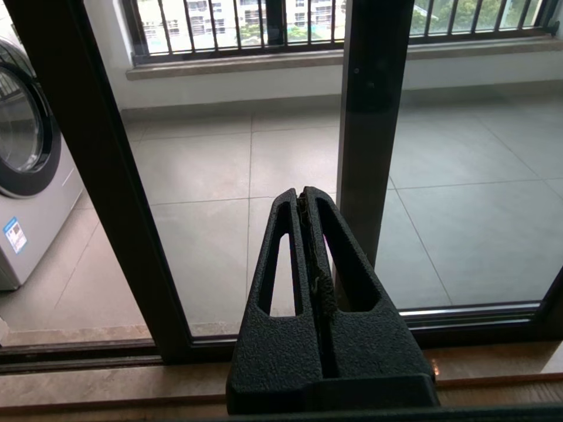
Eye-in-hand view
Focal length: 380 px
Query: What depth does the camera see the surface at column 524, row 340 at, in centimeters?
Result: 107.6 cm
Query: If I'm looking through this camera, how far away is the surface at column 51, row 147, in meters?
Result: 1.387 m
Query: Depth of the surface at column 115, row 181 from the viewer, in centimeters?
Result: 61.2 cm
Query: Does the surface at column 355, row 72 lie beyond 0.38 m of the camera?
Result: Yep
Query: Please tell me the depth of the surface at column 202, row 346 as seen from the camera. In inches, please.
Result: 38.1 in
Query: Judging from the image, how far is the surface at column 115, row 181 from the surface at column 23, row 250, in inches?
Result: 35.2 in
